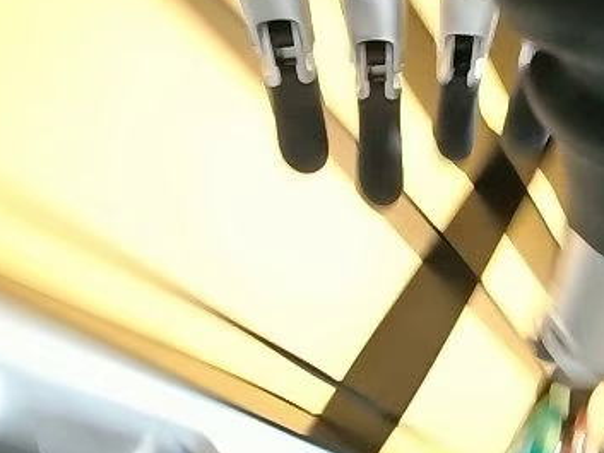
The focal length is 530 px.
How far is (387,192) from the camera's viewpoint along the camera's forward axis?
18.4 cm

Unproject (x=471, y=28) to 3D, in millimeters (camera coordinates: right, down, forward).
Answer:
(45, -53, 135)

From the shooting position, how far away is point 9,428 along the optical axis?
13.79 inches

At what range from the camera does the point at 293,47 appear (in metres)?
0.139

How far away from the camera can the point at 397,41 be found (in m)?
0.143

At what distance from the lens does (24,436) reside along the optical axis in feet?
1.163

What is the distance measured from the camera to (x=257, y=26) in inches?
5.26

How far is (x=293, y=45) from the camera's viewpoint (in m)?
0.138

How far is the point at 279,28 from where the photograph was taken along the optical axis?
134mm

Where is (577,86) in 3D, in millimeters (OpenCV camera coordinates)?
(46, -24, 82)

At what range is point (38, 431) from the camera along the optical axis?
36.3cm
